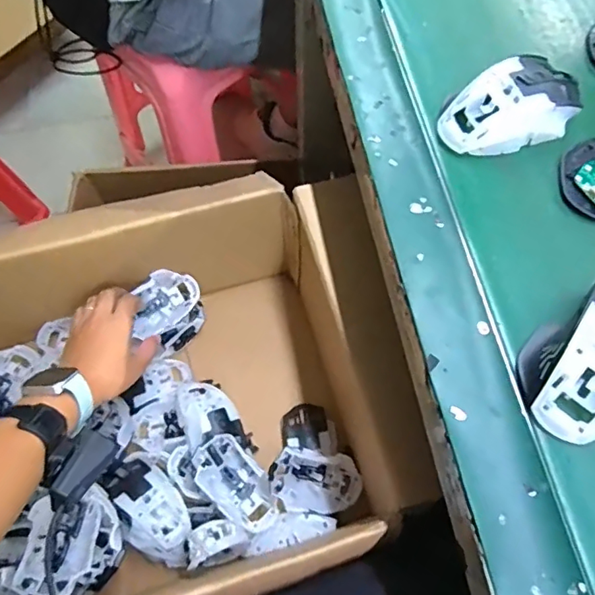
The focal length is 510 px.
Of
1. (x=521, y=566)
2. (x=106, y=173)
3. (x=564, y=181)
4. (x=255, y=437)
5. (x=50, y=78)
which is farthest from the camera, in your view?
(x=50, y=78)

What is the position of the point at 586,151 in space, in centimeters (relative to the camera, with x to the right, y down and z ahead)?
(22.8, -11.5, 40.6)

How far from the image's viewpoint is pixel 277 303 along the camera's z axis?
2.434 feet

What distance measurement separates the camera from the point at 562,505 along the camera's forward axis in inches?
12.03

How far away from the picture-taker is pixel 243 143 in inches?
42.35

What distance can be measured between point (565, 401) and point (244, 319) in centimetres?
48.8

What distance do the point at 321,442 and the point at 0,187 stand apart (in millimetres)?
939

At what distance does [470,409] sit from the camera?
0.330 meters

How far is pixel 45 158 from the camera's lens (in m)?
1.578

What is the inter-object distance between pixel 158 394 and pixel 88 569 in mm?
216

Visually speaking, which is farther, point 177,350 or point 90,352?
point 177,350

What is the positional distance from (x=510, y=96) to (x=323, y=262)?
0.222m

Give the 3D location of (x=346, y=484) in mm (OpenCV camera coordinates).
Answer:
(58, 222, 610)

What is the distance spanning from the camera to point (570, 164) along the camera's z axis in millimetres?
402

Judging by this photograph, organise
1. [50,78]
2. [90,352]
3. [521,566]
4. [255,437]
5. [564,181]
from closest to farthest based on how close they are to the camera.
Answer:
[521,566] < [564,181] < [90,352] < [255,437] < [50,78]

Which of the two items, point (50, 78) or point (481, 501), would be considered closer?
point (481, 501)

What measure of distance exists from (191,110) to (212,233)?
1.278 ft

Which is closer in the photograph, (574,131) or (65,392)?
(574,131)

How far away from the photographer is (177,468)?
61.0cm

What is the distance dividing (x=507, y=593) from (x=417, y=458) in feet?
0.451

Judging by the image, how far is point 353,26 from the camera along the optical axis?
47.0 centimetres

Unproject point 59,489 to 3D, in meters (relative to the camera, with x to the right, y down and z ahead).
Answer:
(-0.203, 0.164, 0.439)

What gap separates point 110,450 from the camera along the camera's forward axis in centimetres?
48.4
